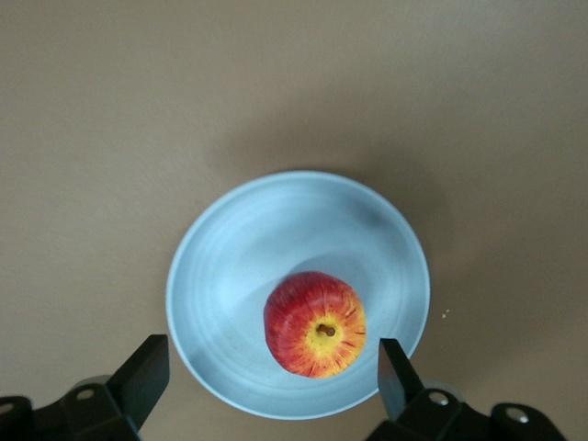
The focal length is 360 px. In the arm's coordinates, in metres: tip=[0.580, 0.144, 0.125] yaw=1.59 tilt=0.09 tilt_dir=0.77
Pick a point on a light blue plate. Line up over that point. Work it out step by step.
Light blue plate: at (288, 222)
Going straight down, the gripper lands at: (274, 297)
Gap right in the image ≈ 0.013 m
Gap up in the image ≈ 0.045 m
Image right, in the arm's axes = (cos(yaw), sin(yaw)) = (cos(1.59), sin(1.59)) = (-0.019, 1.000)
Image up, in the arm's axes = (-sin(yaw), cos(yaw)) = (-1.000, -0.019)
Move = gap right × image right + gap up × image up = 0.013 × (-0.019, 1.000) + 0.045 × (-1.000, -0.019) = (-0.045, 0.012) m
New position = tip + move = (0.580, 0.144) + (-0.045, 0.012) = (0.535, 0.156) m
Distance to move = √((-0.045)² + 0.012²) = 0.047 m
Lined up before the move (within 0.02 m)? 0.047 ≥ 0.02, so no
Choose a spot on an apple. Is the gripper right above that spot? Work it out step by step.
Apple: at (313, 311)
Going straight down, the gripper lands at: (274, 297)
Gap right in the image ≈ 0.025 m
Gap up in the image ≈ -0.005 m
Image right, in the arm's axes = (cos(yaw), sin(yaw)) = (cos(1.59), sin(1.59)) = (-0.019, 1.000)
Image up, in the arm's axes = (-sin(yaw), cos(yaw)) = (-1.000, -0.019)
Move = gap right × image right + gap up × image up = 0.025 × (-0.019, 1.000) + (-0.005) × (-1.000, -0.019) = (0.005, 0.025) m
New position = tip + move = (0.580, 0.144) + (0.005, 0.025) = (0.585, 0.169) m
Distance to move = √(0.005² + 0.025²) = 0.025 m
Lined up (within 0.02 m)? 0.025 ≥ 0.02, so no
